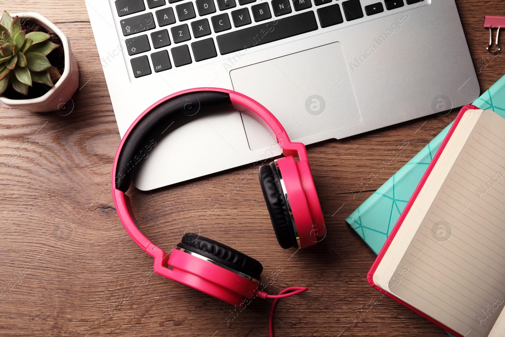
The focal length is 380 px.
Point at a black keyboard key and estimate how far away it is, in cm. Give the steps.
Pixel: (272, 35)
Endpoints: (217, 45), (322, 8)
Span in pixels = √((322 - 217)² + (45 - 8)²) = 111 px
Actual span ≈ 10.3 cm
Distance from the camera = focal length · actual span / span in pixels = 380 · 10.3 / 111 = 35.3 cm
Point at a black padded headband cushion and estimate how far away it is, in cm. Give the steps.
Pixel: (159, 126)
Endpoints: (115, 171), (210, 91)
Span in pixels = √((210 - 115)² + (171 - 91)²) = 124 px
Actual span ≈ 10.9 cm
Distance from the camera = focal length · actual span / span in pixels = 380 · 10.9 / 124 = 33.4 cm
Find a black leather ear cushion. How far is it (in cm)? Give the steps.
Pixel: (277, 206)
Endpoints: (265, 165), (289, 247)
Span in pixels = √((289 - 265)² + (247 - 165)²) = 85 px
Actual span ≈ 7.1 cm
Distance from the camera = focal length · actual span / span in pixels = 380 · 7.1 / 85 = 31.7 cm
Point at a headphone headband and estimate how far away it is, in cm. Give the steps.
Pixel: (160, 124)
Endpoints: (113, 198), (244, 95)
Span in pixels = √((244 - 113)² + (198 - 95)²) = 167 px
Actual span ≈ 14.5 cm
Distance from the camera = focal length · actual span / span in pixels = 380 · 14.5 / 167 = 33.0 cm
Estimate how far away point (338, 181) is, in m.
0.366
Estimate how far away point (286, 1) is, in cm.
35.0
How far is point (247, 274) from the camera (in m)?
0.315
